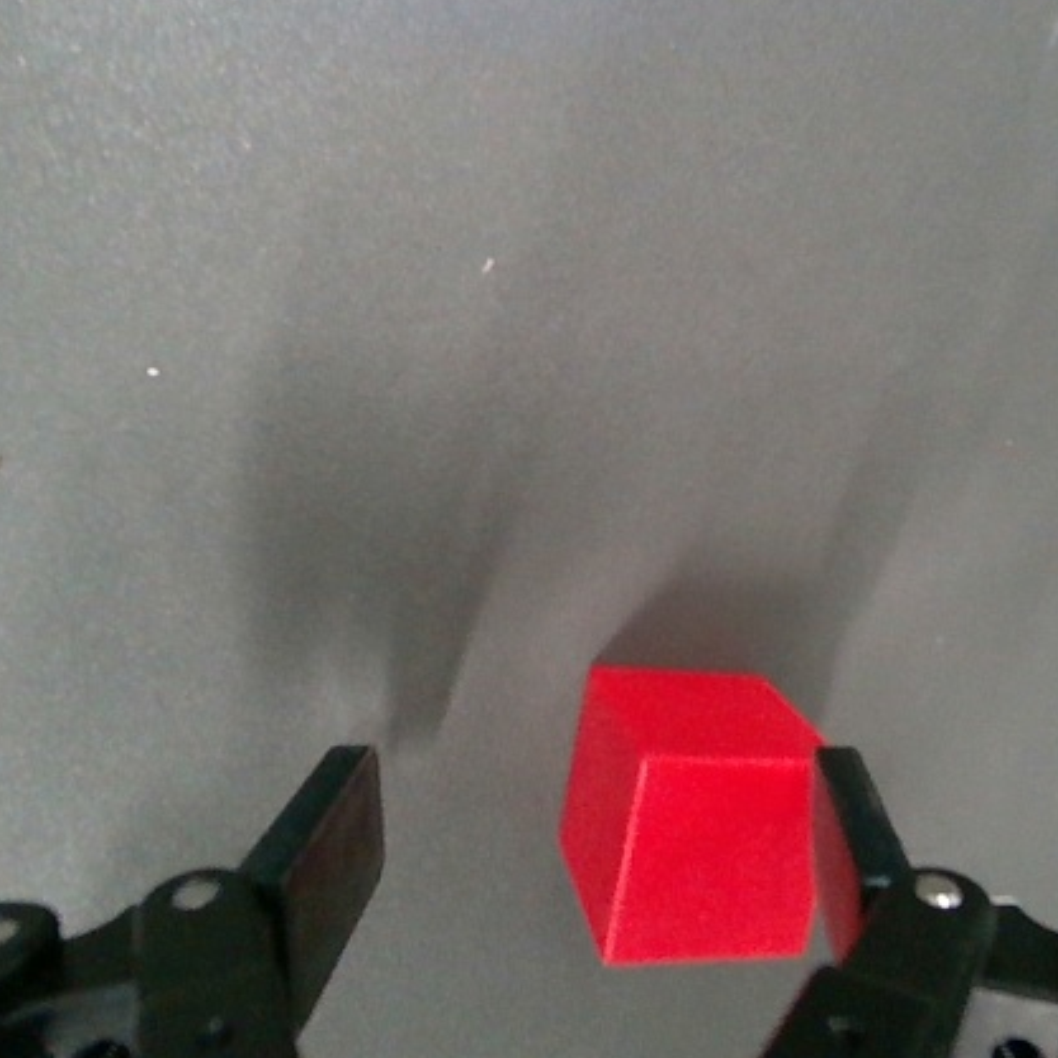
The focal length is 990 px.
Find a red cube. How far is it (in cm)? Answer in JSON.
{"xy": [686, 838], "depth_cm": 14.1}
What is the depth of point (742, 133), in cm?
16.2
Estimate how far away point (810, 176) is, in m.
0.17
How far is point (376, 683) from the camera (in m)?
0.16
